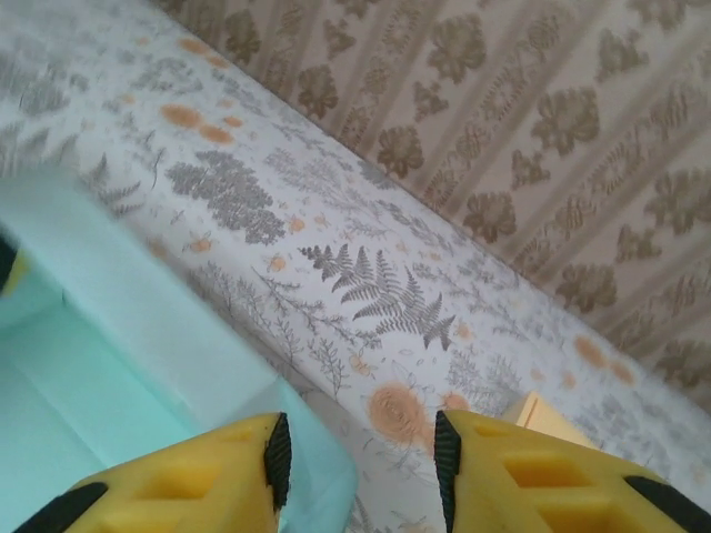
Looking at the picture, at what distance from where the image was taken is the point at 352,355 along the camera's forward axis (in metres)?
0.331

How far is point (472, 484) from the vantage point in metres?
0.069

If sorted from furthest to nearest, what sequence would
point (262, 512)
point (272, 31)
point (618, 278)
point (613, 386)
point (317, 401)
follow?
point (272, 31), point (618, 278), point (613, 386), point (317, 401), point (262, 512)

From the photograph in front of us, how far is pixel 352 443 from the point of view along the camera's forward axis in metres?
0.283

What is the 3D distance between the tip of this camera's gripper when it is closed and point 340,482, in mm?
74

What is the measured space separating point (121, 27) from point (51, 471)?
0.533m

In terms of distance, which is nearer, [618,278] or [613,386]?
[613,386]

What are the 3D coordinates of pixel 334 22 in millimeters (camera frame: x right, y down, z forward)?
(-29, -299, 529)

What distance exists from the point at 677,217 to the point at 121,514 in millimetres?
528

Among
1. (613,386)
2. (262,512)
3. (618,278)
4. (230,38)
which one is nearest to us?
(262,512)

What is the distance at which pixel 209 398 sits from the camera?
14.7cm

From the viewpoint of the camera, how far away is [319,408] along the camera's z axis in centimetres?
29.1

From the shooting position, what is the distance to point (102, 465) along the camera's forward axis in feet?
0.687

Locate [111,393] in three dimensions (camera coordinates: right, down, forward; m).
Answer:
(-0.133, 0.069, 0.232)

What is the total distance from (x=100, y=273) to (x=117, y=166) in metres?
0.248

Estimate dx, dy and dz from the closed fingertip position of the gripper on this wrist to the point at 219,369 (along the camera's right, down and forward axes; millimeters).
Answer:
(-51, 2, 63)

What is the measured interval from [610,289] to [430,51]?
0.343 m

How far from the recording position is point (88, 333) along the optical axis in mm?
249

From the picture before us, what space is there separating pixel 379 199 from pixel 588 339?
0.923 ft

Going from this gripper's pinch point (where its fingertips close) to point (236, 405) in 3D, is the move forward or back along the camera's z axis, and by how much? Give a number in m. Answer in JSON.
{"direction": "forward", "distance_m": 0.056}

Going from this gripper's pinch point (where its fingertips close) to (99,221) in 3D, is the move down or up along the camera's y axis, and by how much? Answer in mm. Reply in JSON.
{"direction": "up", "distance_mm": 54}

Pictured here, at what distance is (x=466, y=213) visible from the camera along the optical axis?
1.806ft

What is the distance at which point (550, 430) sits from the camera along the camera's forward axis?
12.01 inches

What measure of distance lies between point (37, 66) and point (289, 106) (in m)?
0.267

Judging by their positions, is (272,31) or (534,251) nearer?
(534,251)

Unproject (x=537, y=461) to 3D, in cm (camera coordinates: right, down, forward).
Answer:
(2.9, 3.2, 7.1)

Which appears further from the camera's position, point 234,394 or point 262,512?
point 234,394
